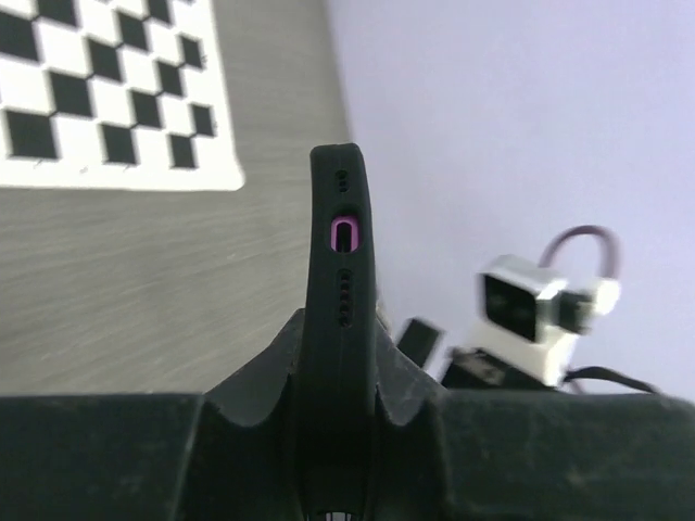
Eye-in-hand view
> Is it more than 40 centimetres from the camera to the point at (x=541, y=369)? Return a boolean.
false
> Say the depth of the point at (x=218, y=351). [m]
0.483
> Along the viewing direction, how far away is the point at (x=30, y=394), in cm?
31.9
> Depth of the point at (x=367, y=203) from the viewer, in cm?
10.4
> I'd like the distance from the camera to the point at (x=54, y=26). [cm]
36.8
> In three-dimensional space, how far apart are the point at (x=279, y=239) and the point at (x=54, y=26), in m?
0.321
